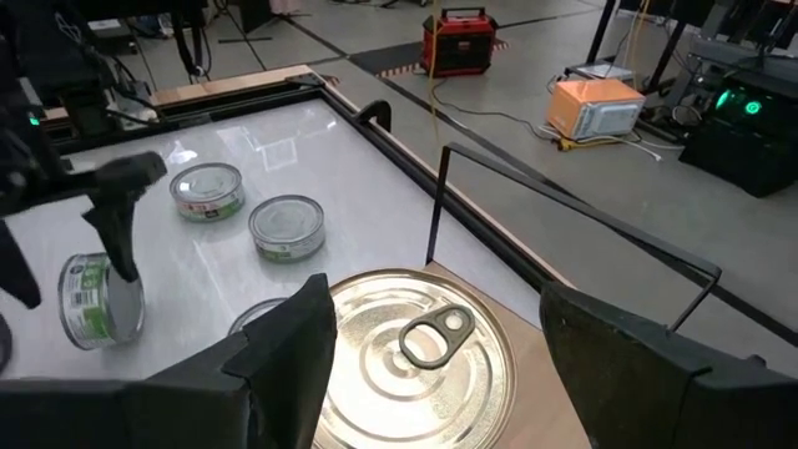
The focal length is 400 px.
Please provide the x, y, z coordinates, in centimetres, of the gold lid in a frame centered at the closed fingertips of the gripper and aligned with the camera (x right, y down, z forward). (-1.2, 4.1, 2.6)
